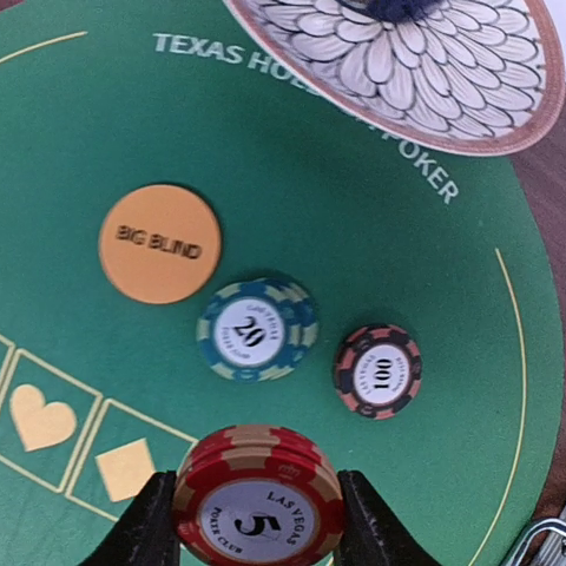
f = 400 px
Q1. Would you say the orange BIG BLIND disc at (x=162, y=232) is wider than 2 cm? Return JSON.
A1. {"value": true}

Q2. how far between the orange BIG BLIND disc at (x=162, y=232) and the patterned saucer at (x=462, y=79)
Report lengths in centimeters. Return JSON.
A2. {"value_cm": 17.4}

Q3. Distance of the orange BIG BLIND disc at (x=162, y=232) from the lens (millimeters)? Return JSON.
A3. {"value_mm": 159}

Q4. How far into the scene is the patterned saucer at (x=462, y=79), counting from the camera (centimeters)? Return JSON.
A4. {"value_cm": 17.4}

